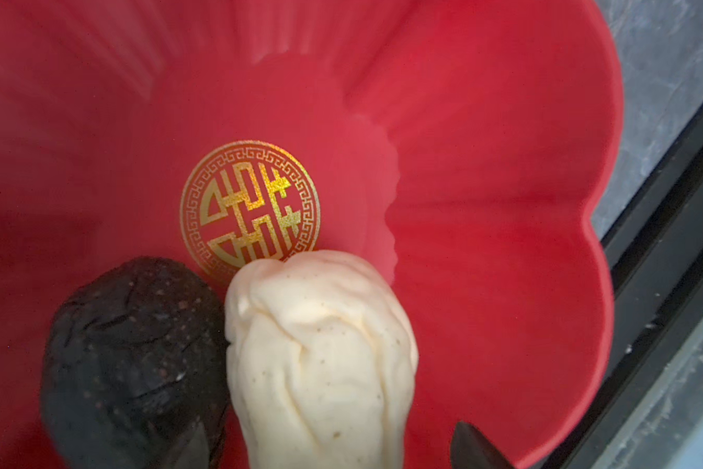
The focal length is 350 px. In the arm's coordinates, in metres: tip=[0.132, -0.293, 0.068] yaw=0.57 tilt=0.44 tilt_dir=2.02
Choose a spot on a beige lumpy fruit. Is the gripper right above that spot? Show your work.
Beige lumpy fruit: at (321, 381)
Spot straight below the gripper: (327, 442)
Offset right in the picture ≈ -0.001 m
Offset up in the picture ≈ 0.017 m
Picture right, in the arm's axes = (cos(yaw), sin(yaw)) = (cos(0.57), sin(0.57)) = (0.842, 0.540)
Picture up, in the arm's axes = (-sin(yaw), cos(yaw)) = (-0.540, 0.842)
Move = offset right × picture right + offset up × picture up = -0.001 × (0.842, 0.540) + 0.017 × (-0.540, 0.842) = (-0.010, 0.014) m
Goal = tip + move = (0.132, -0.293) + (-0.010, 0.014) = (0.122, -0.279) m
Distance to move = √((-0.010)² + 0.014²) = 0.017 m
Lined up (within 0.02 m)? 0.017 < 0.02, so yes
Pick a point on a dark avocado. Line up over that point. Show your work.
Dark avocado: at (135, 354)
Spot straight below the gripper: (327, 442)
Offset right in the picture ≈ -0.054 m
Offset up in the picture ≈ 0.019 m
Picture right, in the arm's axes = (cos(yaw), sin(yaw)) = (cos(0.57), sin(0.57)) = (0.842, 0.540)
Picture up, in the arm's axes = (-sin(yaw), cos(yaw)) = (-0.540, 0.842)
Move = offset right × picture right + offset up × picture up = -0.054 × (0.842, 0.540) + 0.019 × (-0.540, 0.842) = (-0.056, -0.013) m
Goal = tip + move = (0.132, -0.293) + (-0.056, -0.013) = (0.076, -0.306) m
Distance to move = √((-0.056)² + (-0.013)²) = 0.057 m
Lined up to begin with (within 0.02 m)? 0.057 ≥ 0.02, so no
